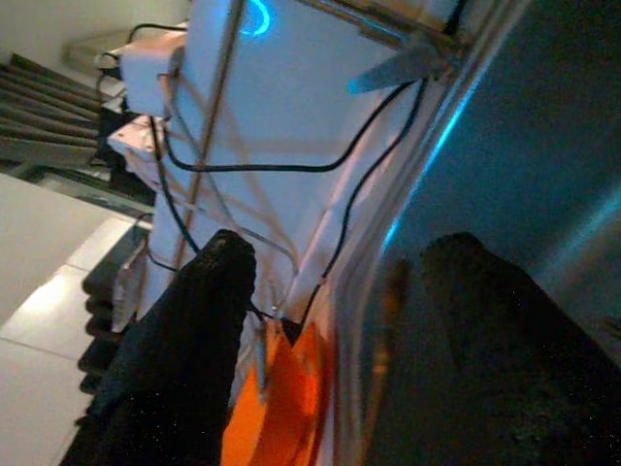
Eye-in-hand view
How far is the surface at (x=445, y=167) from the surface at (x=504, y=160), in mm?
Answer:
47 mm
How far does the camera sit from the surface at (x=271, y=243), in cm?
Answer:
50.6 cm
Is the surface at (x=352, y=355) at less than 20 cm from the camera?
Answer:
no
